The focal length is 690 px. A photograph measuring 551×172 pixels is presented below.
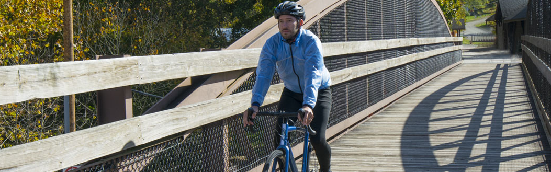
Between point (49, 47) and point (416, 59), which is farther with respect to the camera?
point (49, 47)

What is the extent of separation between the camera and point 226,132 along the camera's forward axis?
5.22m

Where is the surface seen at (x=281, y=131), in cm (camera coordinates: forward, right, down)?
(428, 4, 28)

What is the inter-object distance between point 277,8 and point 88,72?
4.07ft

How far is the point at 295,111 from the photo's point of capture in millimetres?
4309

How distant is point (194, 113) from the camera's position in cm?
454

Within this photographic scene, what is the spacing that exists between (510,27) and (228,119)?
57.0 m

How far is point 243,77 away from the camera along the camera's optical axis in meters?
5.51

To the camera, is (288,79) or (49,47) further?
(49,47)

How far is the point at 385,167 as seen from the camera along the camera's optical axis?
6501 millimetres

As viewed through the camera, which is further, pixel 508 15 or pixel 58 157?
pixel 508 15

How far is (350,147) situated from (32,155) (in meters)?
5.01

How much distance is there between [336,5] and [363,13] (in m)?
1.50

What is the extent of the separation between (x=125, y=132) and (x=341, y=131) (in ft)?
16.3

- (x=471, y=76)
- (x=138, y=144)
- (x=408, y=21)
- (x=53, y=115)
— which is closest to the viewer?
(x=138, y=144)

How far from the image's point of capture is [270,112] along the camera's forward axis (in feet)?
12.6

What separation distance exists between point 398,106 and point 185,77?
729 cm

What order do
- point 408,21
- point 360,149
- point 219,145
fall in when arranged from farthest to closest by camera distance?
point 408,21, point 360,149, point 219,145

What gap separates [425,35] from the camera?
15773mm

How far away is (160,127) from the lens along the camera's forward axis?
13.6 ft

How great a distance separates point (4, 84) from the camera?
115 inches

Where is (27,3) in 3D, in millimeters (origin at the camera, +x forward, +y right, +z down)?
(27223, -9679, -3211)

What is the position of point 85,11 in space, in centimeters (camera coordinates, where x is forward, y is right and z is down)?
(3449, -945, -369)
